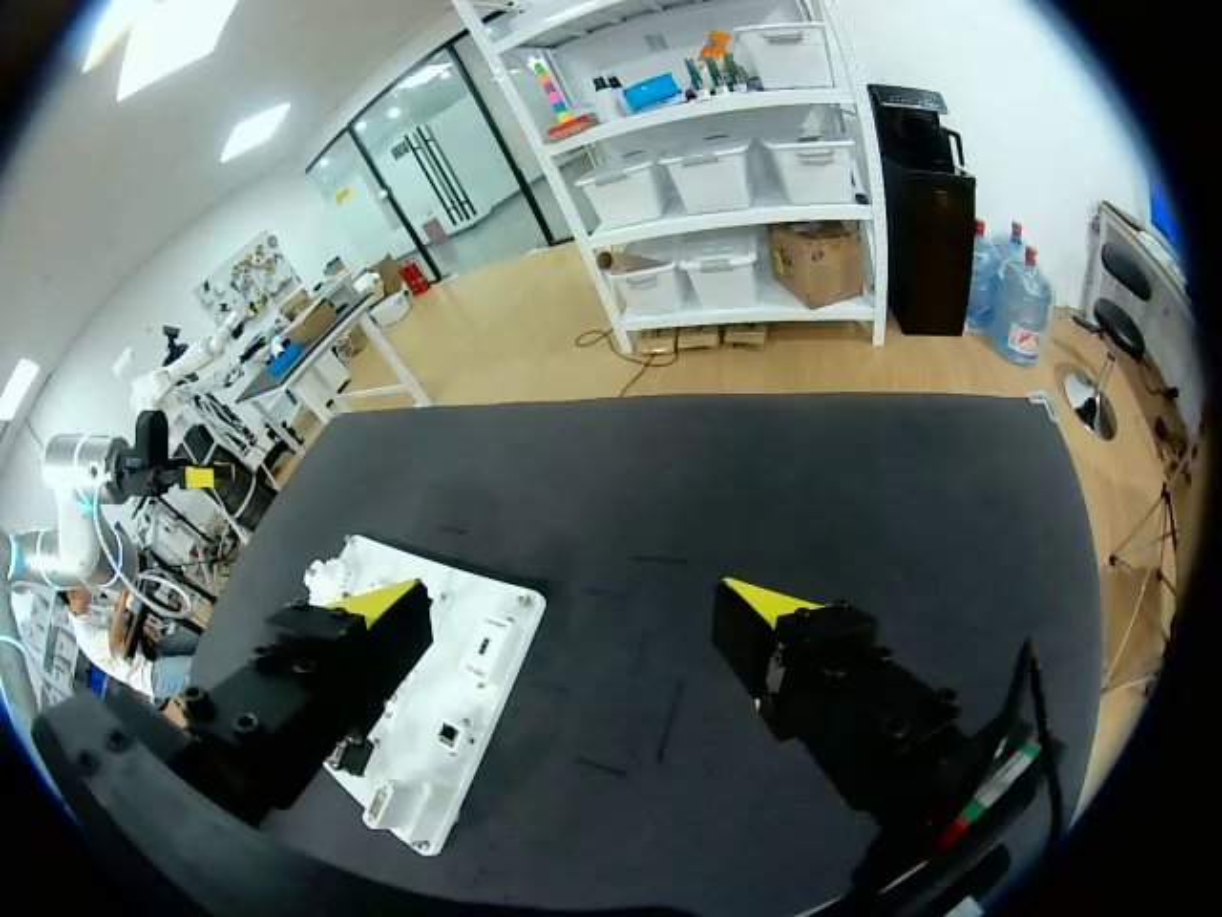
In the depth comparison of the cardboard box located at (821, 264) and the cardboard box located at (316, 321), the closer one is the cardboard box located at (821, 264).
